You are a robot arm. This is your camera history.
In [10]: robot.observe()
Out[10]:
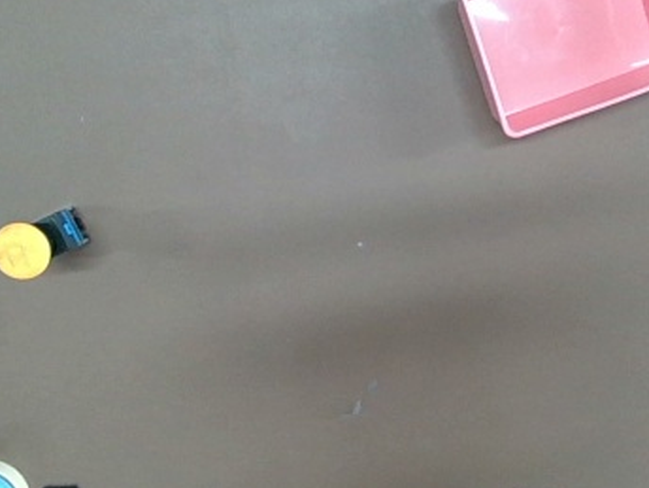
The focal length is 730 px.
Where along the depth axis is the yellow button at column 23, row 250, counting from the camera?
It's about 49.7 centimeters away.
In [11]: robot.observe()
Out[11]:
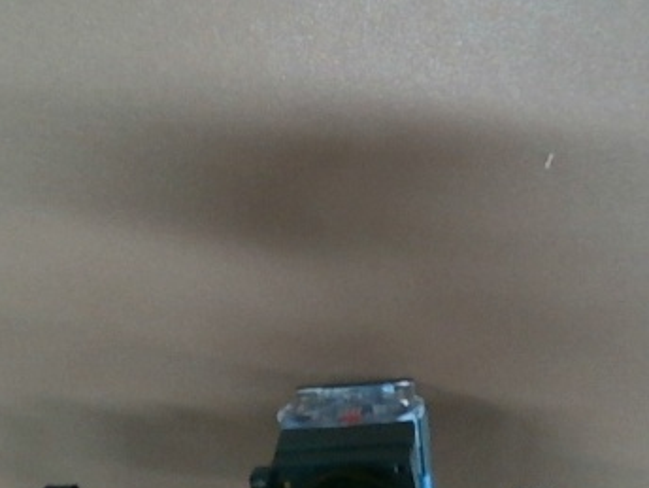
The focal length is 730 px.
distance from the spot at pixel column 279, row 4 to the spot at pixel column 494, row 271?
I get 8.5 centimeters.
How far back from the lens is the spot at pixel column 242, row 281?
Depth: 19.4 centimeters.
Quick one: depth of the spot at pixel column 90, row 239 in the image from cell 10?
Depth: 57.4 centimeters.
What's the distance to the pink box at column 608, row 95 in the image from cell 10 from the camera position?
The depth is 50.4 centimeters.
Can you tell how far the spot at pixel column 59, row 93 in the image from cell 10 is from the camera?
It's 55.3 centimeters away.
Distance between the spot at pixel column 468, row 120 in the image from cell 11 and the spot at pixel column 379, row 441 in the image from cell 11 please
approx 8.0 centimeters
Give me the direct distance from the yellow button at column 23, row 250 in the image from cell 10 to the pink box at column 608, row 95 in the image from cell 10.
It comes to 41.6 centimeters.
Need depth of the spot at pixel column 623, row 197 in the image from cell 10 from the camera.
Depth: 55.2 centimeters.
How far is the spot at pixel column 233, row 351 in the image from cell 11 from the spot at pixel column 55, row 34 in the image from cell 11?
approx 9.3 centimeters
